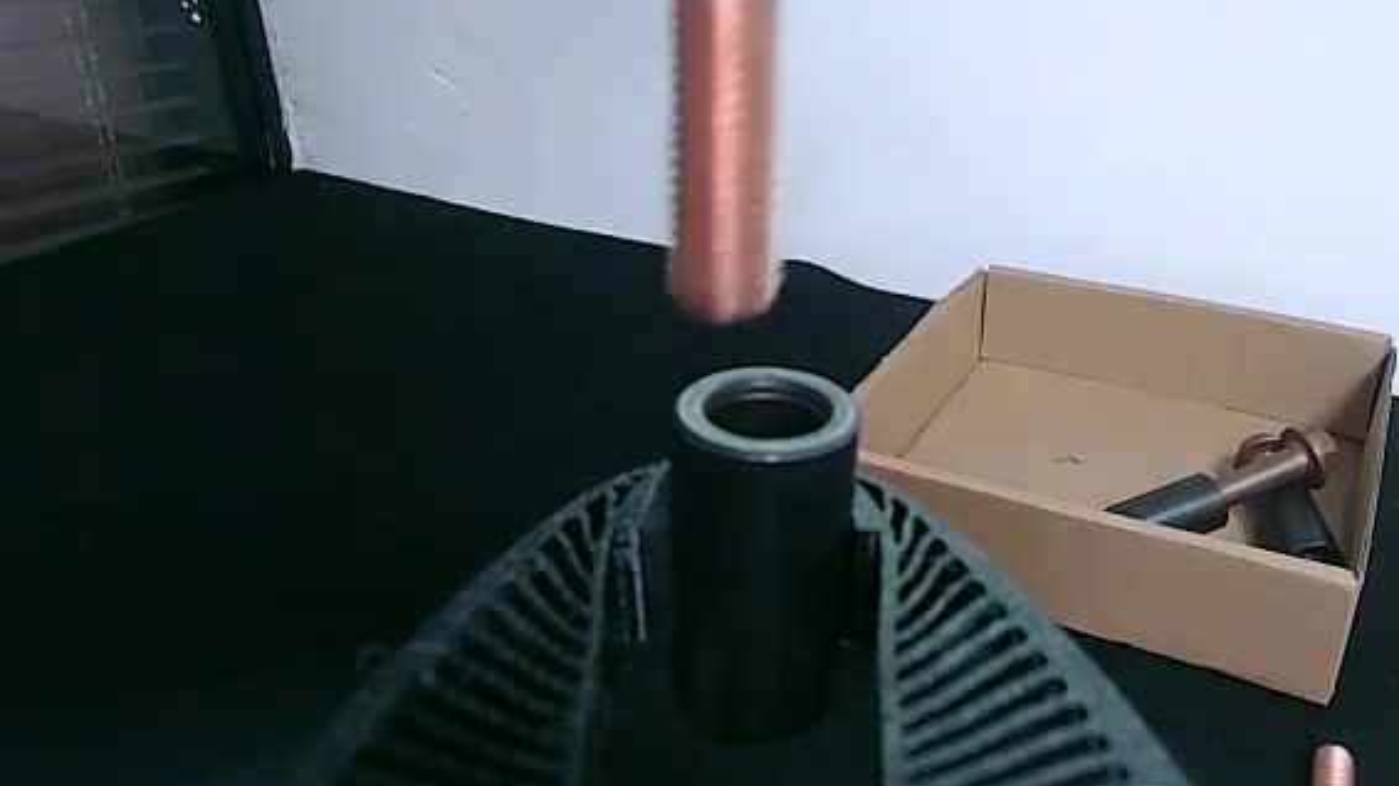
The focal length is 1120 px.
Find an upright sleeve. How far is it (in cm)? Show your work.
Position in the image: (765, 582)
Endpoints: (763, 369), (763, 740)
Size in the image = 740 - 369 = 371 px
True size ≈ 4.1 cm
Distance from the camera = focal length · true size / size in the image = 1120 · 4.1 / 371 = 12.4 cm
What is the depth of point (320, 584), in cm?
35.6
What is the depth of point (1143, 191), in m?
0.47
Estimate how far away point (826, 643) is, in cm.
12.2
